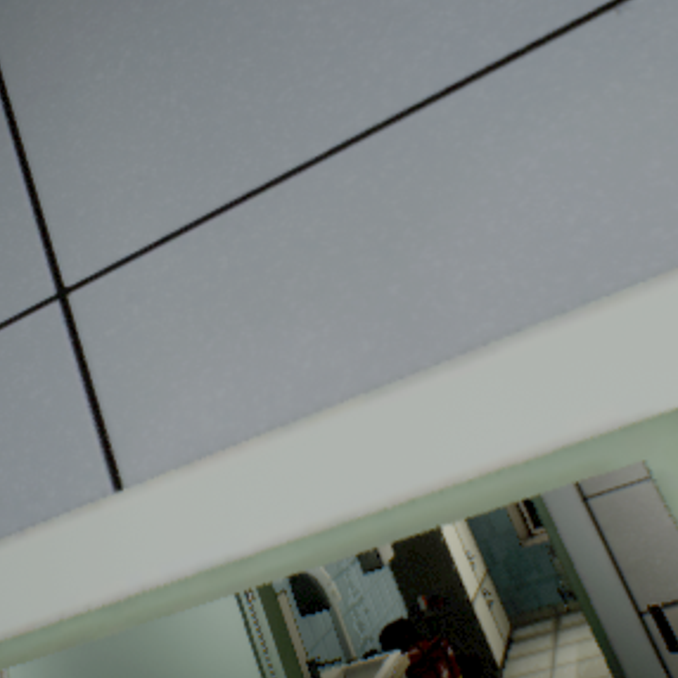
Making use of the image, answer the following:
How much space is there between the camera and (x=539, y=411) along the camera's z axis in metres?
0.69

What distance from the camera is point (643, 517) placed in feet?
12.1

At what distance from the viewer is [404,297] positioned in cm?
74

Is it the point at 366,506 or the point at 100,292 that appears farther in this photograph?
the point at 100,292

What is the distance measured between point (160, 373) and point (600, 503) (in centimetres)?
328

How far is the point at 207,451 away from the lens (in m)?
0.79

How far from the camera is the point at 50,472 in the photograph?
0.84 meters

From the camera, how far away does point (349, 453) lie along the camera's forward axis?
2.40 ft

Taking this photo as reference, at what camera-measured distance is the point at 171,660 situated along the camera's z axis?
415 centimetres

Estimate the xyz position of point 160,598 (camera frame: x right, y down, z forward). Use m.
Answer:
(-0.19, 0.26, 0.81)

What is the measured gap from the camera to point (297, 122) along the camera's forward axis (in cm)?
77

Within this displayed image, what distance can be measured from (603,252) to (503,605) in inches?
340

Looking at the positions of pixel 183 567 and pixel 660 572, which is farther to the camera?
pixel 660 572

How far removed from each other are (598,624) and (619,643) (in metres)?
0.10

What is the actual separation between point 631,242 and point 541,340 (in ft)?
0.37

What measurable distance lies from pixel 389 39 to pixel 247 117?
0.55ft

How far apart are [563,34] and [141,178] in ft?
1.49

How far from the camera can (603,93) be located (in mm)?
689

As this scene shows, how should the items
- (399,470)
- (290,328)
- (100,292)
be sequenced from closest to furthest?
(399,470) < (290,328) < (100,292)

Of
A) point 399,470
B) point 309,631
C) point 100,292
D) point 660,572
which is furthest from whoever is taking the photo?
point 309,631

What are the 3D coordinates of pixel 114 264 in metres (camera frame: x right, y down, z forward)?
(-0.25, -0.09, 0.83)

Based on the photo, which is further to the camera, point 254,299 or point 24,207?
point 24,207

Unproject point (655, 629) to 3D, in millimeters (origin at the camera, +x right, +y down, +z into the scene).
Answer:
(1290, 1182, 3681)
